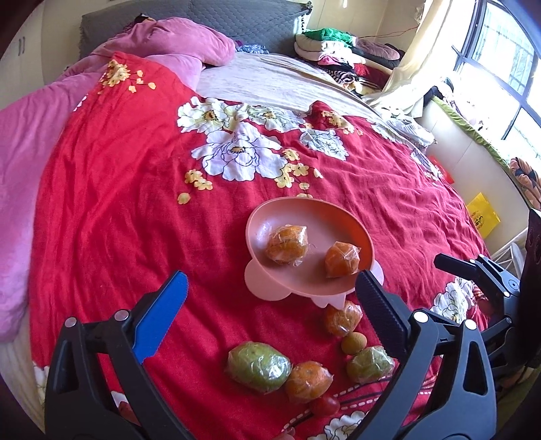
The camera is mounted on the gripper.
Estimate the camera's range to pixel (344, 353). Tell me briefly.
Looks like 173 millimetres.
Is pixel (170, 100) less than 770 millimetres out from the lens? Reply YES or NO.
YES.
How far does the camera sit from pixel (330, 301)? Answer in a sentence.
Pixel (330, 301) sits about 182 millimetres away.
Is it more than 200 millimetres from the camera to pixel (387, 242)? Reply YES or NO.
YES.
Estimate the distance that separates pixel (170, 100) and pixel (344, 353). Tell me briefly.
About 467 millimetres, straight-line.
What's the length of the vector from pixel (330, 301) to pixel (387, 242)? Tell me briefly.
Best guess: 148 millimetres.
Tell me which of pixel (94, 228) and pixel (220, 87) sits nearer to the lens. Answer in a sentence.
Pixel (94, 228) is nearer the lens.
